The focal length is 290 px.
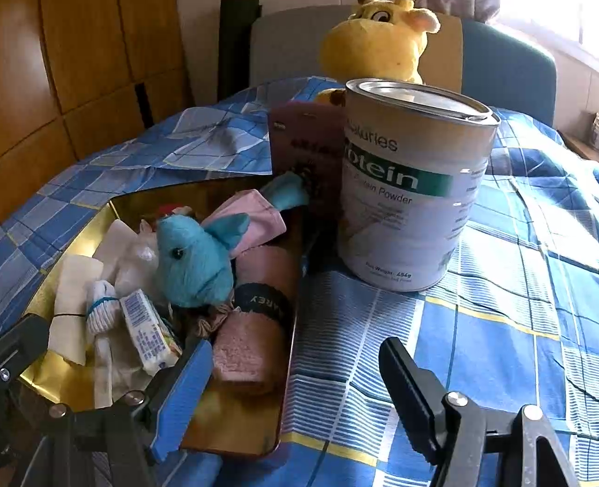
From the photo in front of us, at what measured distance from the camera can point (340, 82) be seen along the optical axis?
0.278m

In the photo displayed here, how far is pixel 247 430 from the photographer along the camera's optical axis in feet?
0.528

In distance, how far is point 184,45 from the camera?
3.690 ft

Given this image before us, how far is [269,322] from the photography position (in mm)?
188

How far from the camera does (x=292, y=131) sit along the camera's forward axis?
0.954ft

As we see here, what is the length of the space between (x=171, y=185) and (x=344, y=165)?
221 mm

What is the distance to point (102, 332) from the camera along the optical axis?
0.606ft

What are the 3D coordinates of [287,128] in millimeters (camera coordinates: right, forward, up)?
(-13, 293, 125)

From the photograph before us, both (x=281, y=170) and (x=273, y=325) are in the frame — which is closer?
(x=273, y=325)

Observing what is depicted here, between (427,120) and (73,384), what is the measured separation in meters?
0.352

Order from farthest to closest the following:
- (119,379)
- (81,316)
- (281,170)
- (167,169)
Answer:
(167,169) → (281,170) → (81,316) → (119,379)

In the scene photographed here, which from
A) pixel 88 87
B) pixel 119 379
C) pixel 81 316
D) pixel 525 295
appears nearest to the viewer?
pixel 119 379

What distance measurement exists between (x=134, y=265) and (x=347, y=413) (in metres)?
0.214

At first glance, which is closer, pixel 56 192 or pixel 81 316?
pixel 81 316

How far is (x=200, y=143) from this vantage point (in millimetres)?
569

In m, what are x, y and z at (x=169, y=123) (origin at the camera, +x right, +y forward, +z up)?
(-0.374, 0.724, 0.356)

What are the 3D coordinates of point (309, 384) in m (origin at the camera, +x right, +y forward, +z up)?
(0.007, 0.181, -0.097)

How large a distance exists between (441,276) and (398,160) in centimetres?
13.4

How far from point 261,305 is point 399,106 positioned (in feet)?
0.530

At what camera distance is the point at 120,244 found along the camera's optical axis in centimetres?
25.2

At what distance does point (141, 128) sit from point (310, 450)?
1303mm

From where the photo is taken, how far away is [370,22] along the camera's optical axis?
0.691 ft

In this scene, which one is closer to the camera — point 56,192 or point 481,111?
point 481,111
